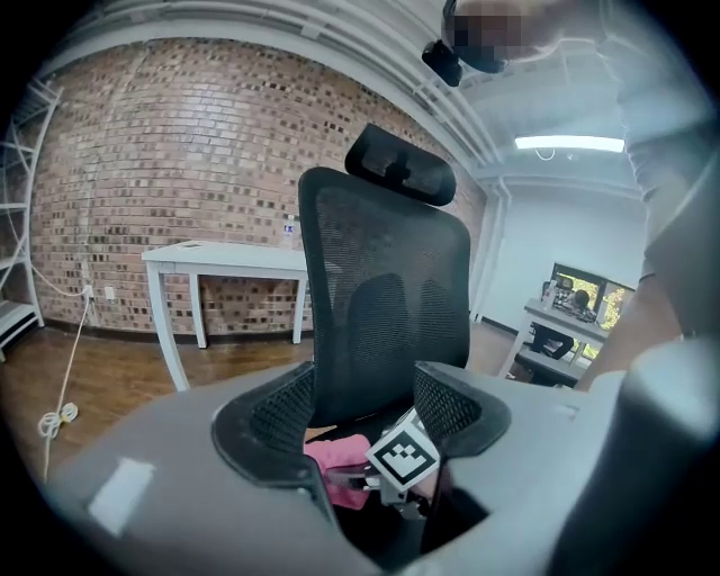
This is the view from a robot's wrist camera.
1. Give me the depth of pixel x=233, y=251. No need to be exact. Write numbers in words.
seventy centimetres
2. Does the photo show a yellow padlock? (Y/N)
N
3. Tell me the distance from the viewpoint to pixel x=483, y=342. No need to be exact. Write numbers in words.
one hundred eighty-one centimetres
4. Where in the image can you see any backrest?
x=387, y=303
